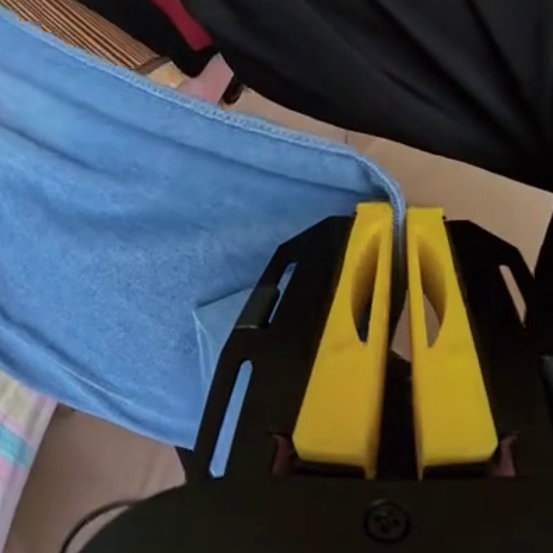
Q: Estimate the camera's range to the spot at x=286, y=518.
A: 5 cm
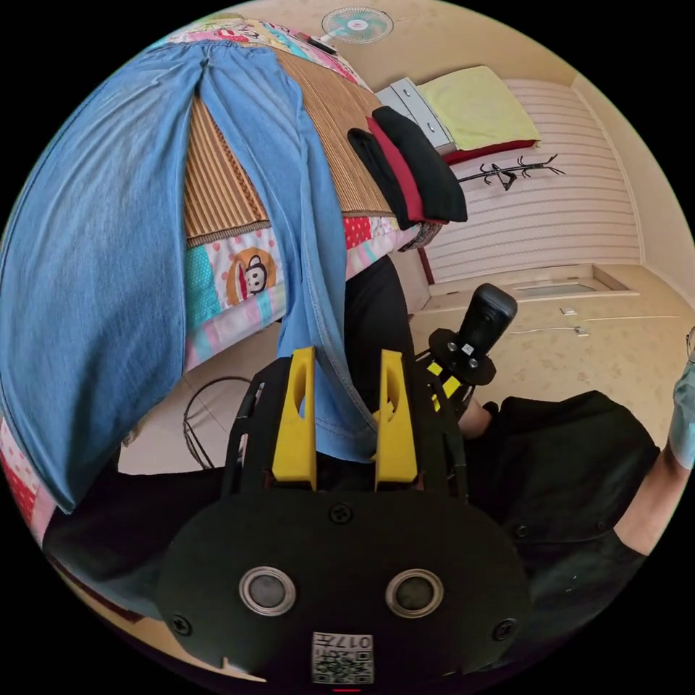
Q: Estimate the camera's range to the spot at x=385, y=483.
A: 6 cm
